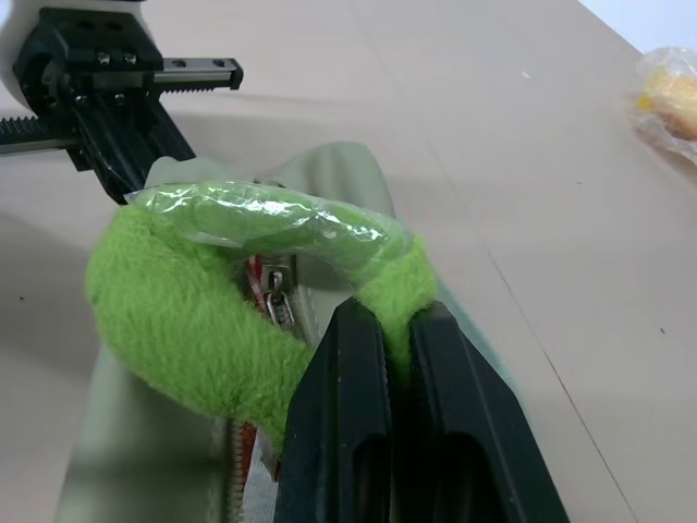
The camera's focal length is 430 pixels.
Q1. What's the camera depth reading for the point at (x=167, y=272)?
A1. 8.5 cm

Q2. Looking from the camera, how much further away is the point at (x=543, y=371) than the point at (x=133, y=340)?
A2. 18.0 cm

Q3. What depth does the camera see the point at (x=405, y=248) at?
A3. 8.5 cm

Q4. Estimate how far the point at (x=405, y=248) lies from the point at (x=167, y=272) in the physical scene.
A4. 4.7 cm

